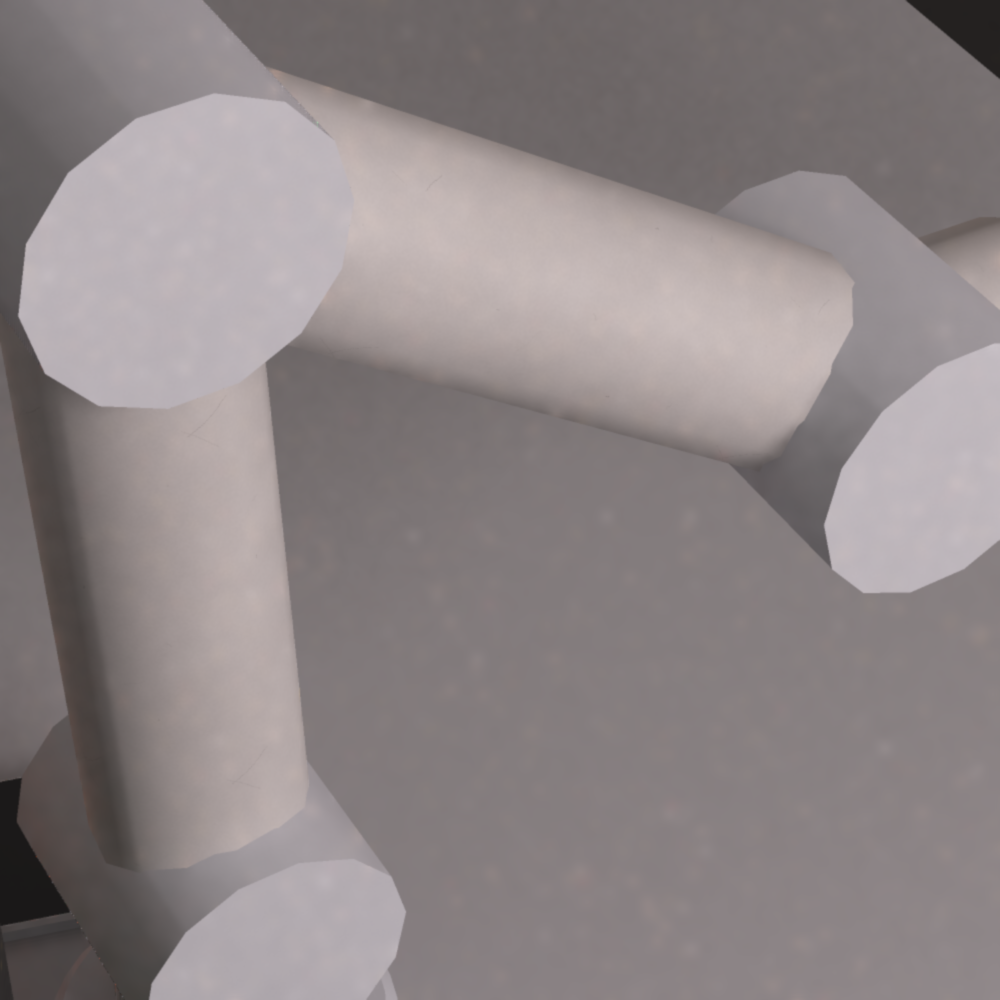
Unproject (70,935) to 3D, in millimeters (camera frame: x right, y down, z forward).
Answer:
(-153, 155, 1027)

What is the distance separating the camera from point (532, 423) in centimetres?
123.6

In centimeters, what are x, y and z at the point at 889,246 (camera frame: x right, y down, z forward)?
(11.3, -7.4, 84.1)

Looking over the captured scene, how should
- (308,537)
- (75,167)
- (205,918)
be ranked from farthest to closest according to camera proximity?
(308,537) → (205,918) → (75,167)

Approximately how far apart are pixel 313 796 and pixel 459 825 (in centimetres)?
18.7

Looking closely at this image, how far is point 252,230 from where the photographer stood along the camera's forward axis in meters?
0.697

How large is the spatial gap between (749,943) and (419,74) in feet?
1.861

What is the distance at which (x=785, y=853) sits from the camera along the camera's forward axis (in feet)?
3.463

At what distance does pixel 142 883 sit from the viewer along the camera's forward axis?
0.860 m

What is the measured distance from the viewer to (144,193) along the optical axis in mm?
673

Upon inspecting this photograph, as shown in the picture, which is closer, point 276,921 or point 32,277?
point 32,277

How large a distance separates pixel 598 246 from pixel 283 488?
18.00 inches

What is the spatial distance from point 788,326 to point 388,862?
1.080 ft

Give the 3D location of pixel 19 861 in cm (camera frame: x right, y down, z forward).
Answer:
(-17.3, 13.0, 104.2)

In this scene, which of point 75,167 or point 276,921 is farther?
point 276,921

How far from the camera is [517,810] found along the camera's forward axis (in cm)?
107.1

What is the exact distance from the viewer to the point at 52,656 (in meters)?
1.131

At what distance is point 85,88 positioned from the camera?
0.672m

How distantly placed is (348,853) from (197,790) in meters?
0.056

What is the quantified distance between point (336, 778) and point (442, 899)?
71 millimetres

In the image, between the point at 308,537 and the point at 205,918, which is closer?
the point at 205,918

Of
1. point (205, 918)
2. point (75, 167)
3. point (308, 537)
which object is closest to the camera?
point (75, 167)

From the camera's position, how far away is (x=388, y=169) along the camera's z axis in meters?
0.732
